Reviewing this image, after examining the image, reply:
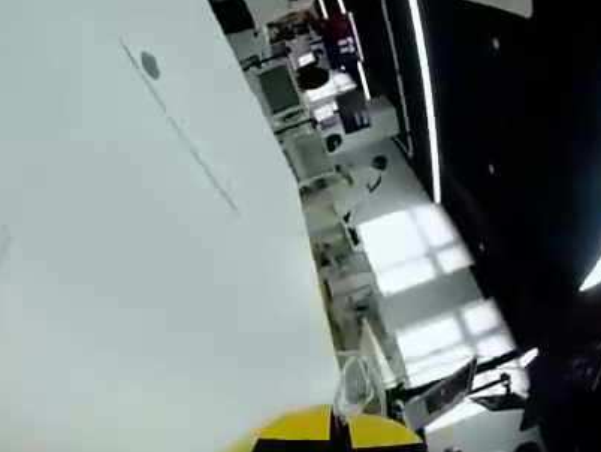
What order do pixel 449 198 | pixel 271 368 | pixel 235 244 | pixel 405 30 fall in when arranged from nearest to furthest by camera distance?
1. pixel 271 368
2. pixel 235 244
3. pixel 405 30
4. pixel 449 198

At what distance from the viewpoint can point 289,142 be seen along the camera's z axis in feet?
9.99

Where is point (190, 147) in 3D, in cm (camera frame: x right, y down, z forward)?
(-13.6, -9.8, 36.5)

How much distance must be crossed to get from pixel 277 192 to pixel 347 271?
4260mm

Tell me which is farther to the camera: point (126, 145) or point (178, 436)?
point (126, 145)

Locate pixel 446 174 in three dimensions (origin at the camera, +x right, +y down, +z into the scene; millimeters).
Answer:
(2519, -958, 5096)

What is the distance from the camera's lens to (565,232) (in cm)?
233.5

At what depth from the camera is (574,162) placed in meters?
1.94

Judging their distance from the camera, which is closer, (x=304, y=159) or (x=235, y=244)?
(x=235, y=244)

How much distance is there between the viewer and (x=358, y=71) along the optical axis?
6522 millimetres

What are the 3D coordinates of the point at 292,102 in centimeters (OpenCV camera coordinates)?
(-8.2, -95.5, 232.5)

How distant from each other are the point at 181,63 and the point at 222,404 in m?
0.44

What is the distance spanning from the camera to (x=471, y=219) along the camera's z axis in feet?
15.11

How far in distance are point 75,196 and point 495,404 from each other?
6.066 ft

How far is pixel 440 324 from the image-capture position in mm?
4360

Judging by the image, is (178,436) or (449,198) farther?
(449,198)

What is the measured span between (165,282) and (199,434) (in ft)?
0.39

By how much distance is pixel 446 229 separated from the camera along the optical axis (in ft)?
17.46

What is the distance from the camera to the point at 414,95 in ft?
17.16

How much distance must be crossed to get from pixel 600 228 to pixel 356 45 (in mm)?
2934

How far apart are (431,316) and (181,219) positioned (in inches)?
193.00

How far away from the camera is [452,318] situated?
4.35m

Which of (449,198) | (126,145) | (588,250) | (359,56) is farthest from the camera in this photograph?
(449,198)
